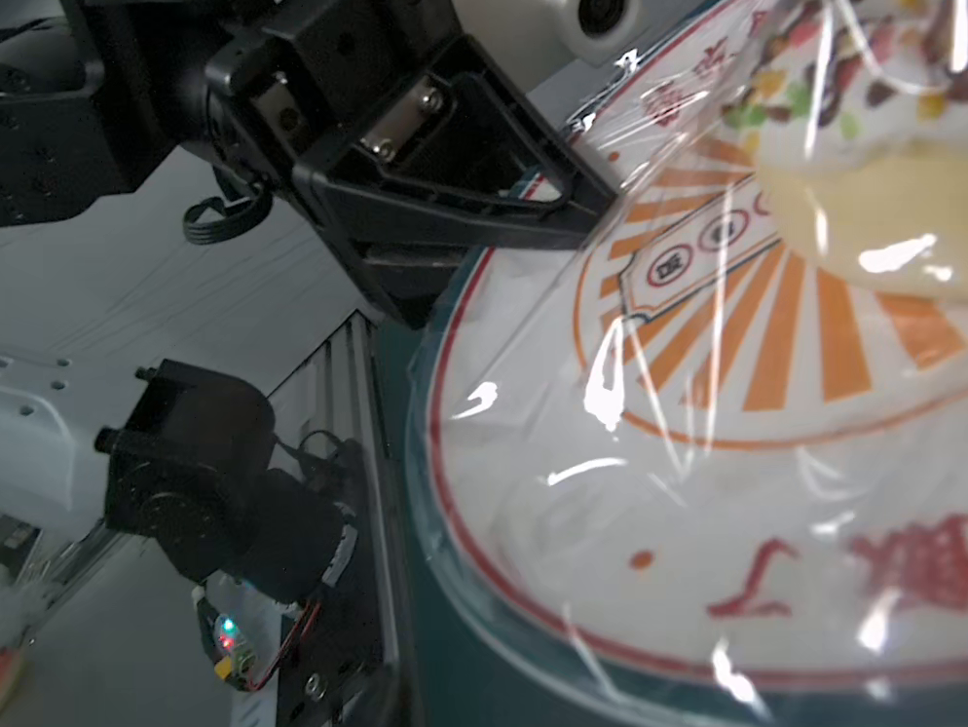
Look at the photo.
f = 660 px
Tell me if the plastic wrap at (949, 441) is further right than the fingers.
yep
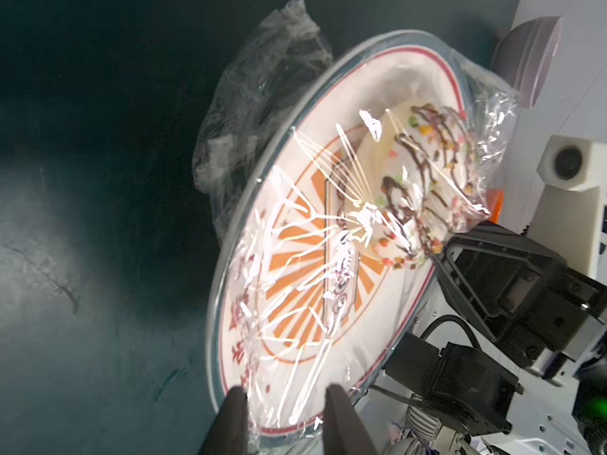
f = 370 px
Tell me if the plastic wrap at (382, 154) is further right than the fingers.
yep
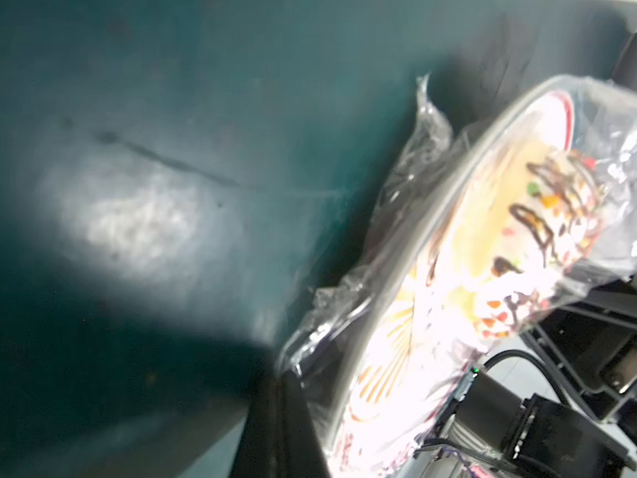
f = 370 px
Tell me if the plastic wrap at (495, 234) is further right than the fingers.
yep
